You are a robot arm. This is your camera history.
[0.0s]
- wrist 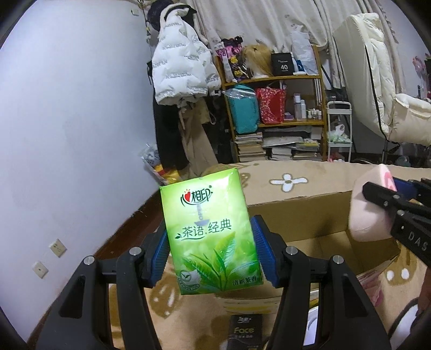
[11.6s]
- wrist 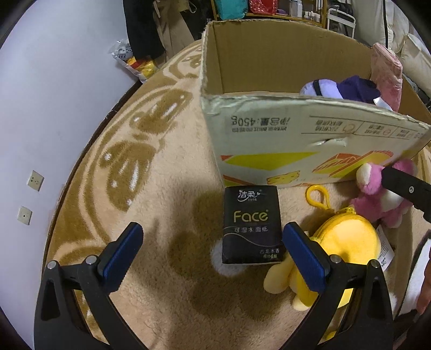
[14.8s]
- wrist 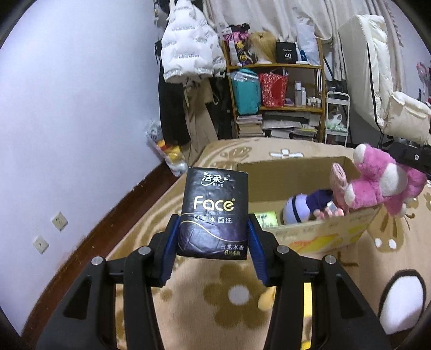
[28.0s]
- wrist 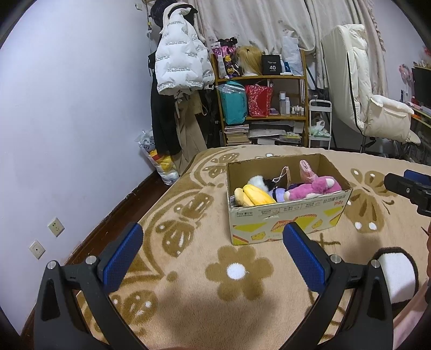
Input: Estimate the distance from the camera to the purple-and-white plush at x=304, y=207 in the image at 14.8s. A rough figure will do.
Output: Approximately 0.25 meters
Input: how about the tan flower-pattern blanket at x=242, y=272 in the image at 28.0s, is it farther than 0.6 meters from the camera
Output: No
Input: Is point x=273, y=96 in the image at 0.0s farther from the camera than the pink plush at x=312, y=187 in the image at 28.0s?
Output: Yes
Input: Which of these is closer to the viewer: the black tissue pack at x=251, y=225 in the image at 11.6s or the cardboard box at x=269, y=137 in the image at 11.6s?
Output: The cardboard box
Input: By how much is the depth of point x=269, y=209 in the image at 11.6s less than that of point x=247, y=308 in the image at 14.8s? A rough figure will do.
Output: 0.06 meters
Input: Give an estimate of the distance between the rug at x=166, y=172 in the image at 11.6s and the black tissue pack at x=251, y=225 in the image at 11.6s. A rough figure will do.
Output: Approximately 0.10 meters
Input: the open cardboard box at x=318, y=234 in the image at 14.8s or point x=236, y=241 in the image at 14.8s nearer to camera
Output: Point x=236, y=241 in the image at 14.8s
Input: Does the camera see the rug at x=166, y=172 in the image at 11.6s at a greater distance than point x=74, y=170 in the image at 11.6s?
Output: No
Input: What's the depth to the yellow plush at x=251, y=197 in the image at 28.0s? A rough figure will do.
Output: Approximately 0.27 meters
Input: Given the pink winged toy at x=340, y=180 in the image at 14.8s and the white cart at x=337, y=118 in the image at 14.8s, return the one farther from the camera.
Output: The white cart
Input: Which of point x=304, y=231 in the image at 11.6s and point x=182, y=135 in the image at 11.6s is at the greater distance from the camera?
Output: Point x=182, y=135 in the image at 11.6s
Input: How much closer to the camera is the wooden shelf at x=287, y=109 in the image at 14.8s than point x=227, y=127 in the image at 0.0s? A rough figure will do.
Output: 0.19 meters
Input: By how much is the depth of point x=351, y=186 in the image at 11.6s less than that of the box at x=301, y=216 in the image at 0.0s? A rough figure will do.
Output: 0.11 meters
